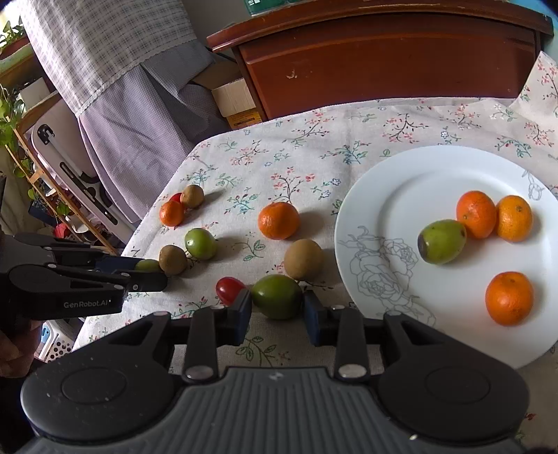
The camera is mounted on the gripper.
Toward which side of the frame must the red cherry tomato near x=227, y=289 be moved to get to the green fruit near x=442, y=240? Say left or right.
right

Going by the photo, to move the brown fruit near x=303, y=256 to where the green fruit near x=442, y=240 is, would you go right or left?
right

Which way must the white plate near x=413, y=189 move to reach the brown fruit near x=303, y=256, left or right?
left

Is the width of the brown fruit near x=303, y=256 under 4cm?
yes

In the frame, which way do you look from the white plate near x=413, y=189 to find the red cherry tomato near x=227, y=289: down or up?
down

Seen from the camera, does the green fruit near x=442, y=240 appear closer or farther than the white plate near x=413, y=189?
closer

